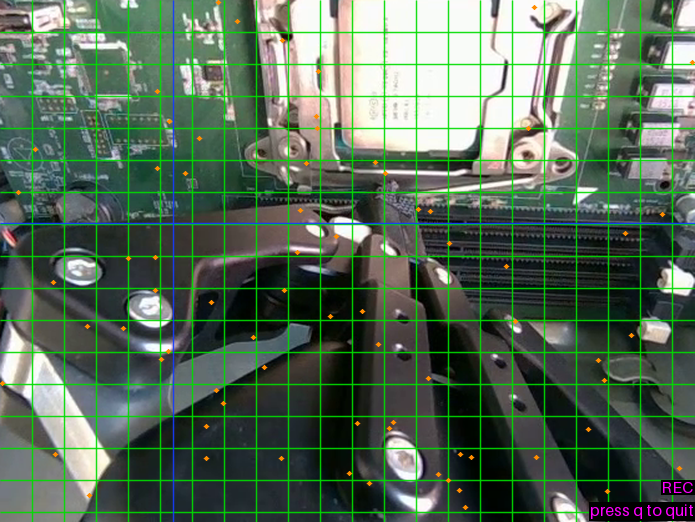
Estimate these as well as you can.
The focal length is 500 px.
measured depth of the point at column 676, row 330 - 17.9 centimeters
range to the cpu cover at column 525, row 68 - 12.8 centimeters
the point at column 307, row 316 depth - 11.6 centimeters
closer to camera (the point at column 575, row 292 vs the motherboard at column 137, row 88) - the motherboard at column 137, row 88
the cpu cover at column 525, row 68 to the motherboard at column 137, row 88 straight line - 11.4 centimeters
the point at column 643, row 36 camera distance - 12.5 centimeters
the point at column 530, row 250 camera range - 16.5 centimeters
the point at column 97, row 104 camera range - 15.4 centimeters
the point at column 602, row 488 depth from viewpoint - 8.7 centimeters
